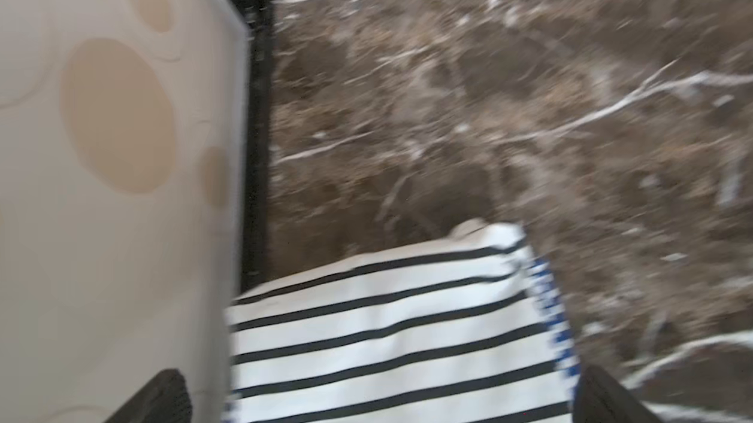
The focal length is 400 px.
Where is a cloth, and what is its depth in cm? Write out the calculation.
Position in the image: (405, 364)
Endpoints: (232, 372), (577, 370)
Size in the image = sqrt((577 - 232)**2 + (372 - 370)**2) = 345 px
Actual size ~ 19.9 cm
Distance = focal length * actual size / size in the image = 400 * 19.9 / 345 = 23.1 cm
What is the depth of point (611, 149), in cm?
30.0
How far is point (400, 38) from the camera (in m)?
0.382
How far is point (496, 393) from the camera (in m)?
0.218
